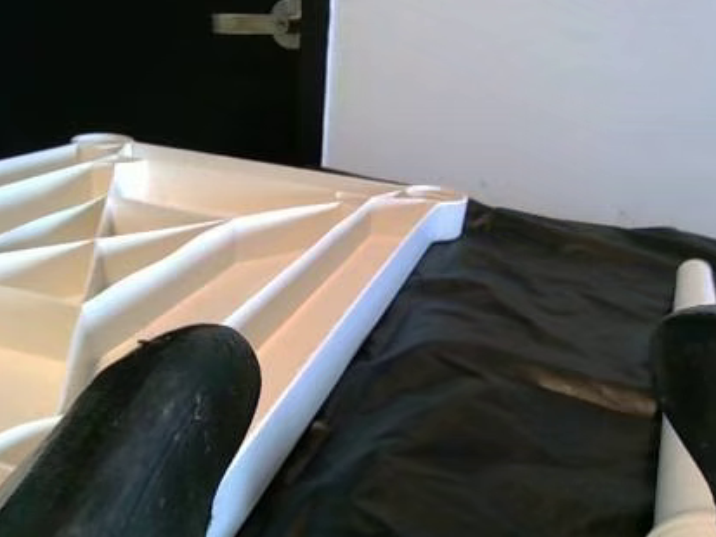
what's the real distance the spot at (404,30) to the spot at (404,40)
A rough figure will do.
Answer: about 1 centimeter
Can you tell me which is farther away, the spot at (498,354) or the spot at (524,193)?
Answer: the spot at (524,193)
What depth would a depth sensor at the camera report for the spot at (463,302)? A rough figure will do.
Answer: about 48 centimeters
Please report the distance between the lens and the spot at (415,165). A rough figure will do.
Answer: about 80 centimeters
